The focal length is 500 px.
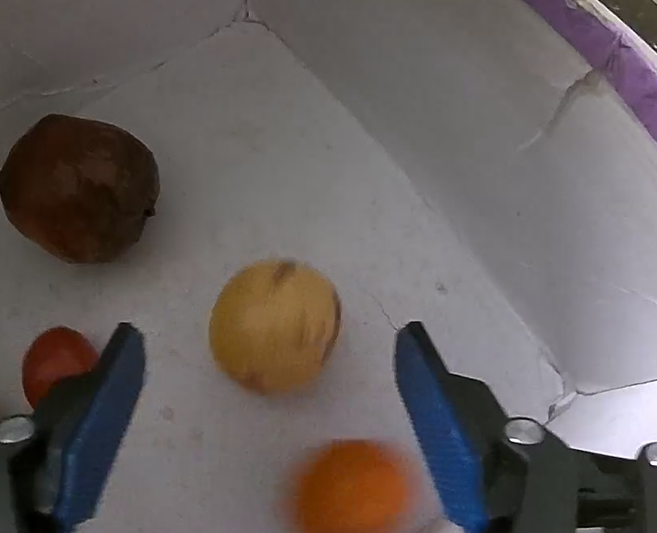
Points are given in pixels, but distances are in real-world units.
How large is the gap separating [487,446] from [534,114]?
3.96 inches

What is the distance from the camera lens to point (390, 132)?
0.661 feet

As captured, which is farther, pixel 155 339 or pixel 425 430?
pixel 155 339

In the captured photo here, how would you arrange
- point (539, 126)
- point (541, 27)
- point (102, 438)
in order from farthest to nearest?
1. point (539, 126)
2. point (541, 27)
3. point (102, 438)

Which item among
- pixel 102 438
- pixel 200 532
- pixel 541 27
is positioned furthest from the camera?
pixel 200 532

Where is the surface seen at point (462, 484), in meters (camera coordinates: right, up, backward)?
(0.024, -0.038, -0.078)

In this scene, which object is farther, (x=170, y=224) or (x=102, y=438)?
(x=170, y=224)

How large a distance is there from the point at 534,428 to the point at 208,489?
0.426ft

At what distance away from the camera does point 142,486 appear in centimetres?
16.8

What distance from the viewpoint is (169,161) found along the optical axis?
0.203m

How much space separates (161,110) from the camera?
0.210 m

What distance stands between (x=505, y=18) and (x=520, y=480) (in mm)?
117

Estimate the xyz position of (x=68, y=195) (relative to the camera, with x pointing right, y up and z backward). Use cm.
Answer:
(-8.8, 2.3, -15.1)

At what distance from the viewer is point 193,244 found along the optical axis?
19.4cm

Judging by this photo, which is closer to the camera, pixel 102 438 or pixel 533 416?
pixel 102 438

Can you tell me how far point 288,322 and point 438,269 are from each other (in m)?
0.074

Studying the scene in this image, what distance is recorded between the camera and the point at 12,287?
7.23 inches

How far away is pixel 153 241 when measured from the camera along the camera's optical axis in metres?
0.193

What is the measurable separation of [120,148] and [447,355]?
0.471 feet

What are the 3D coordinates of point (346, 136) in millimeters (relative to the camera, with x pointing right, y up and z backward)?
(8, 56, -211)

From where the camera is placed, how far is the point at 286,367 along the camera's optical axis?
0.153m

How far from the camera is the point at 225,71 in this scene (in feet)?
0.712

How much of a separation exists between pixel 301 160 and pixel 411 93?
0.056 metres
